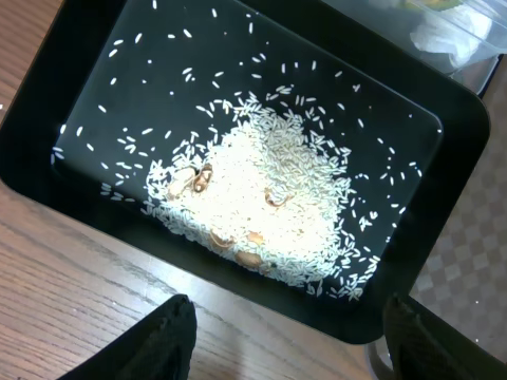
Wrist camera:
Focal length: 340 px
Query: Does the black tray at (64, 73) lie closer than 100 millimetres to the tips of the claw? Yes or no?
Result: No.
